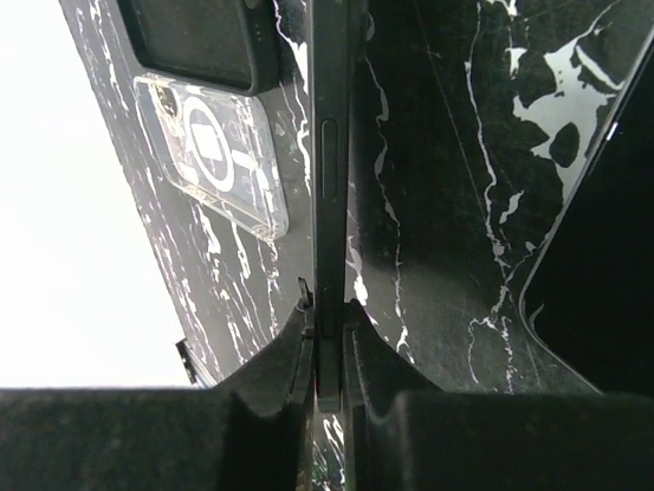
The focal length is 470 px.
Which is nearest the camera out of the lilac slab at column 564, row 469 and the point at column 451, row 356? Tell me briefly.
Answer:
I can't spot any lilac slab.
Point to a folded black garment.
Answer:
I don't see the folded black garment anywhere in the frame.
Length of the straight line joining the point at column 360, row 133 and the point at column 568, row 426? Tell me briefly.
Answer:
Somewhere around 13.4 cm.
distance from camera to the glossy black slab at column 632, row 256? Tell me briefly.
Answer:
9.2 cm.
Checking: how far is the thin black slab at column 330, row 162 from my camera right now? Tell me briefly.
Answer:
10.1 cm, roughly.
